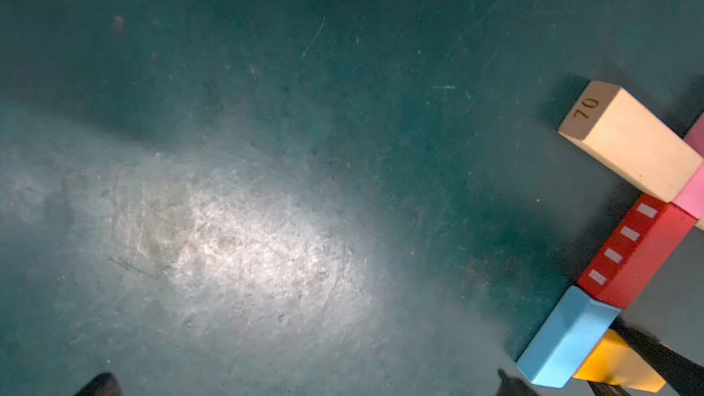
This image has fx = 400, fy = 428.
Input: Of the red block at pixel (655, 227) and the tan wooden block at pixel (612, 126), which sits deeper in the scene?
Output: the red block
